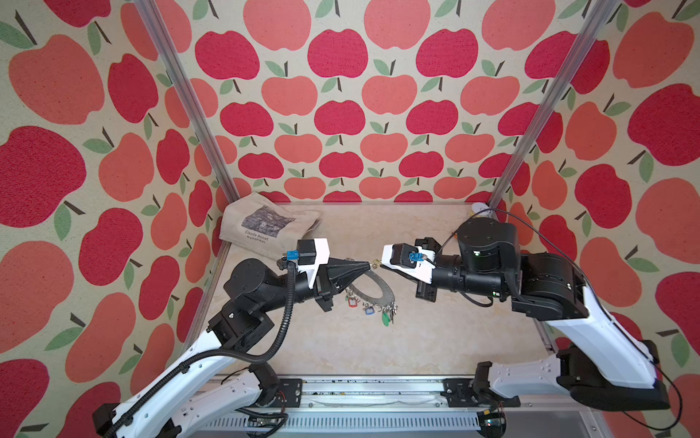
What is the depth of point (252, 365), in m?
0.666
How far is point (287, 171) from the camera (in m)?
1.155
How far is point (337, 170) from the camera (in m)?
1.152
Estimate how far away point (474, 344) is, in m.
0.842
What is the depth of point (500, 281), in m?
0.371
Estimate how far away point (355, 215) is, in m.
1.208
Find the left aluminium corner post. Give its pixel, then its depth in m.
(202, 127), 0.969 m
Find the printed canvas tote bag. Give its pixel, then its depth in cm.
(248, 221), 106.5 cm
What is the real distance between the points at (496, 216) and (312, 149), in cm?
89.4
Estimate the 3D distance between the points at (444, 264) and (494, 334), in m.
0.613
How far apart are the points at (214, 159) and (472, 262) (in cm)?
105.1
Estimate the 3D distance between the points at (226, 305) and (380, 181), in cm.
87.5
